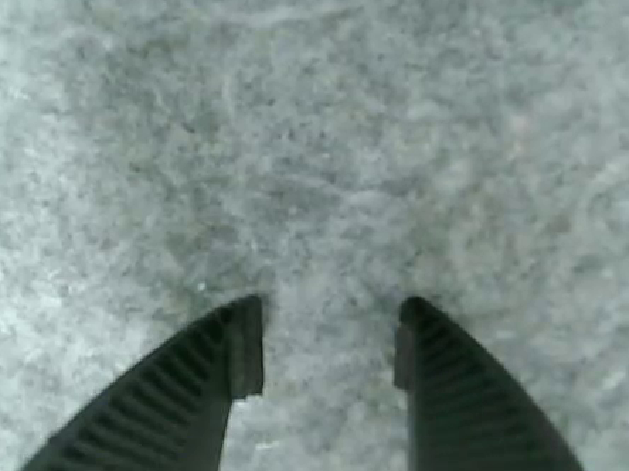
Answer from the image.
Compare the spot at pixel 165,37 with the spot at pixel 520,326: which one is closer to the camera?
A. the spot at pixel 520,326
B. the spot at pixel 165,37
Answer:
B. the spot at pixel 165,37
does the camera sit more than 330 millimeters from the spot at pixel 244,218
A. No
B. Yes
Answer:
A. No
Taking depth into account, what's the distance between the spot at pixel 14,272 and the spot at pixel 522,92?
A. 131 millimeters
B. 267 millimeters
Answer:
A. 131 millimeters
Can you tell how far the spot at pixel 522,92 is from the camera?
A. 146 millimeters
B. 75 millimeters
Answer:
A. 146 millimeters
is the spot at pixel 330,89 further away than 300 millimeters from cam
A. Yes
B. No
Answer:
B. No
distance the spot at pixel 244,218 and the spot at pixel 520,326
A. 35 millimeters
B. 160 millimeters
C. 17 millimeters
D. 75 millimeters
Answer:
D. 75 millimeters
From the camera, how far is the spot at pixel 14,272?
A. 41 millimeters
B. 82 millimeters
C. 162 millimeters
Answer:
C. 162 millimeters
